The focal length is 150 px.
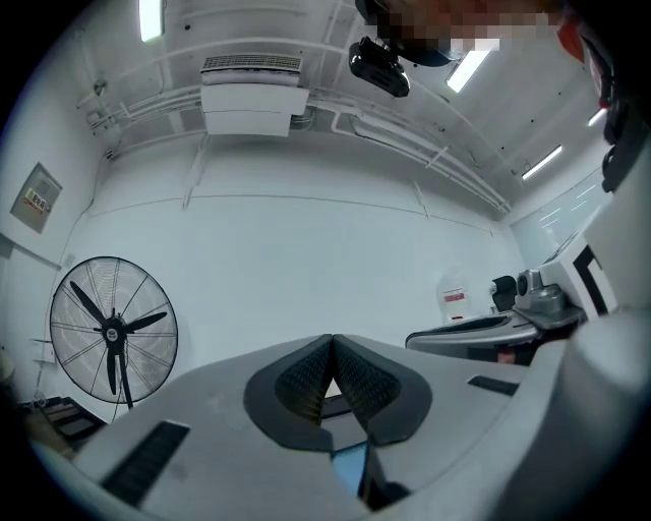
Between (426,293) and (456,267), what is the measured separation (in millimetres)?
421

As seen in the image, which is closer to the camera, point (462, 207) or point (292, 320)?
point (292, 320)

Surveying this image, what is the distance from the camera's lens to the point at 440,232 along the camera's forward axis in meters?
1.727

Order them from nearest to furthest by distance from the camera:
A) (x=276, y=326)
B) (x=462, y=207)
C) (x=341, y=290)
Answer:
(x=276, y=326)
(x=341, y=290)
(x=462, y=207)

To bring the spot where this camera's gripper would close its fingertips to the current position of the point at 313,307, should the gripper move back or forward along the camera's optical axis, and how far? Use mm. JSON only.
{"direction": "forward", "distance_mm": 896}

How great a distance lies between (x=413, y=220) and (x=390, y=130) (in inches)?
39.94

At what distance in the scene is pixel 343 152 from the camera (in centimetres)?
174.2

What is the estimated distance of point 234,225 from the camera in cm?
104.4

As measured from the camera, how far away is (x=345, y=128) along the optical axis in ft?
4.327

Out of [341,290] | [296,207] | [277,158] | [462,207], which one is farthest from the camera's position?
[462,207]

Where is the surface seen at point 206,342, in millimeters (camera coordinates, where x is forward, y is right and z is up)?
(741, -761, -515)

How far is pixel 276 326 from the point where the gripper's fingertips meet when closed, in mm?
938

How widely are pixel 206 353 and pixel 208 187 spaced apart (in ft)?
4.317

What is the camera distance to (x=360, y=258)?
123.6 centimetres

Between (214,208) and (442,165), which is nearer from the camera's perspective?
(214,208)

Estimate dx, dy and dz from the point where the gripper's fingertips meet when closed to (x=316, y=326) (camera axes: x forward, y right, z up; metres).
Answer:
(0.860, -0.090, -0.386)

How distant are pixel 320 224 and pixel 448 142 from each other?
319.0cm

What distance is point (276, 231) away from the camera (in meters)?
1.120

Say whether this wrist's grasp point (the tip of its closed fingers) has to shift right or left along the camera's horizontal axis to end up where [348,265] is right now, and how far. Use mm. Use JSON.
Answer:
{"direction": "right", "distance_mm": 142}

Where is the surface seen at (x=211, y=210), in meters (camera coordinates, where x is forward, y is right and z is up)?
(1.026, -0.948, 0.401)

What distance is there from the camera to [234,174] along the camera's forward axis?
1.201 m

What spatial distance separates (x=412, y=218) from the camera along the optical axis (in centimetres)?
163.4

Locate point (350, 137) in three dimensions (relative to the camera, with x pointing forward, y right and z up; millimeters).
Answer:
(1944, 319, 1839)

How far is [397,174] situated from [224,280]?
235.2 cm

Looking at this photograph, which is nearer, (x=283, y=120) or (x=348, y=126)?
(x=283, y=120)

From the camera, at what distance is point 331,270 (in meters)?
1.133

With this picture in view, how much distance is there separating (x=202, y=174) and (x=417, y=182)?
2715 millimetres
